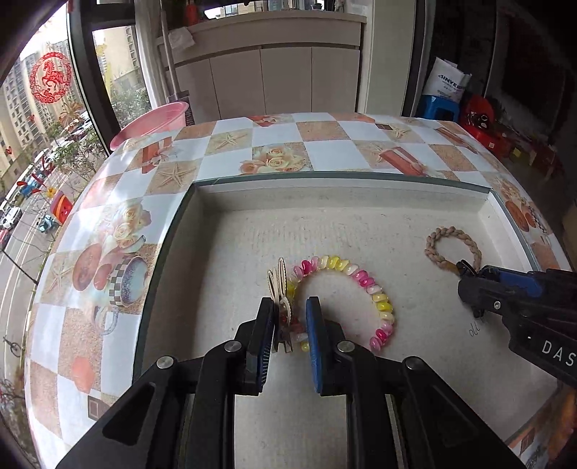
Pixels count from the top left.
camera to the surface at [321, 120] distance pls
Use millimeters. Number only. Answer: 298
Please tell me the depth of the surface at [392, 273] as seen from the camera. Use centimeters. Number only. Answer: 14.2
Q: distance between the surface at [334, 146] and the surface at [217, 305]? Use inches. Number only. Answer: 8.6
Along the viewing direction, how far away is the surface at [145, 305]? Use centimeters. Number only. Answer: 10.1
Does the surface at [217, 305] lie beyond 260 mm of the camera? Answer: no
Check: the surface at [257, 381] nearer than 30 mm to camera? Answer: no
